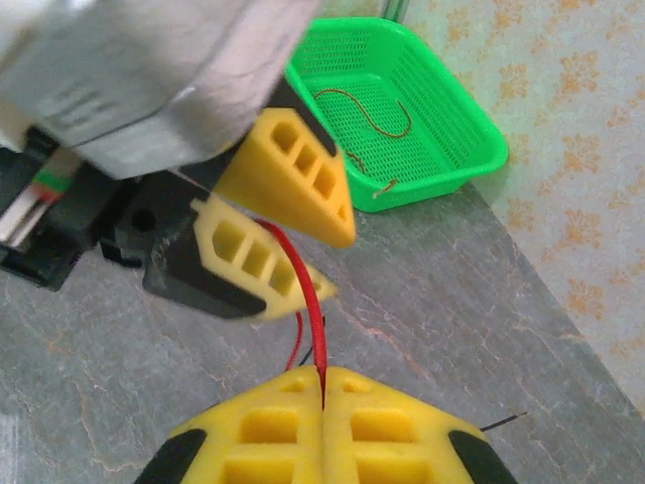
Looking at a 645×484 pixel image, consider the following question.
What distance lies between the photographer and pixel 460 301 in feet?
1.709

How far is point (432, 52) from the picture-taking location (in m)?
0.666

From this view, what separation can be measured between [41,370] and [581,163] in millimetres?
645

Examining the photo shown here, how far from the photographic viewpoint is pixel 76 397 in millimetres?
380

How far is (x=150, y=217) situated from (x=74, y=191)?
0.019 meters

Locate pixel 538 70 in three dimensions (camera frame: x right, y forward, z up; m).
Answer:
(0.275, 0.506, 0.219)

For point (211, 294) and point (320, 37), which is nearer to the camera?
point (211, 294)

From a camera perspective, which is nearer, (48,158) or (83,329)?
(48,158)

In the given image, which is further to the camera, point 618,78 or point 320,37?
point 320,37

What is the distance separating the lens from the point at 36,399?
1.224 feet

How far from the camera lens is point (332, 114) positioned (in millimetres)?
674

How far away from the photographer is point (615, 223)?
462 millimetres

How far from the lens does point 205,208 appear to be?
11.2cm

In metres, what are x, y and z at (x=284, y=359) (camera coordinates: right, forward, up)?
(-0.047, 0.438, -0.134)

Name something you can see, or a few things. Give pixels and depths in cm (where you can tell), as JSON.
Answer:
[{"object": "green basket", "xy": [443, 91], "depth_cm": 64.2}, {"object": "red wire", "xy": [310, 292]}]

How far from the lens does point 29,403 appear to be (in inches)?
14.59

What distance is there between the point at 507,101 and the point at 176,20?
606 millimetres

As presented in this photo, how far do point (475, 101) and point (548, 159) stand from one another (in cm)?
15.6
